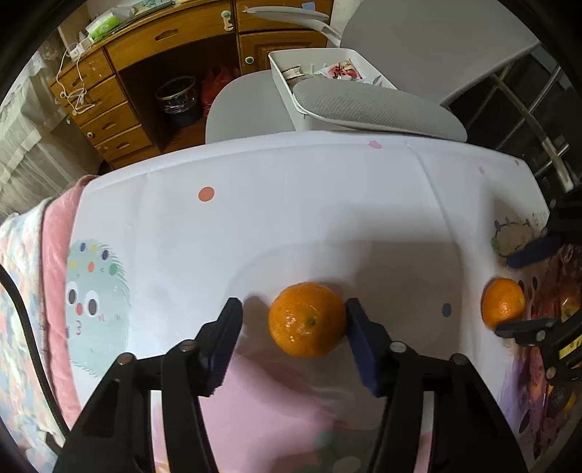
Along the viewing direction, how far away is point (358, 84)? 0.165 meters
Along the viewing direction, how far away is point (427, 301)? 0.134 meters
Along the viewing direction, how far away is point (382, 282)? 0.138 meters
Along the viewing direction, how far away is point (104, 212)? 0.150 meters
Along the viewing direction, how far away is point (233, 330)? 0.099 meters
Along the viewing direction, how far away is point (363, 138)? 0.177 meters
